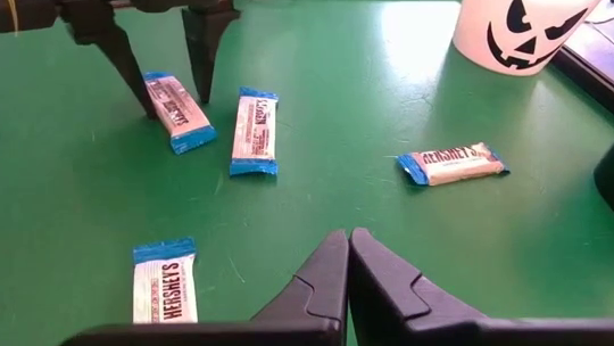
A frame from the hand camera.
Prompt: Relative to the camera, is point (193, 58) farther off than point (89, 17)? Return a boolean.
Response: True

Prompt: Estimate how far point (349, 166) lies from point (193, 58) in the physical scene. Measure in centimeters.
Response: About 14.9 cm

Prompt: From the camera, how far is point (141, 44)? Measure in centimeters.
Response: About 35.9 cm

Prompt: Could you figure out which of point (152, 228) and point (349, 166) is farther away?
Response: Point (349, 166)

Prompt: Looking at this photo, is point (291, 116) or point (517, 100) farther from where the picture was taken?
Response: Point (517, 100)

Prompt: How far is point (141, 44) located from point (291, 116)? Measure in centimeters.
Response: About 17.1 cm

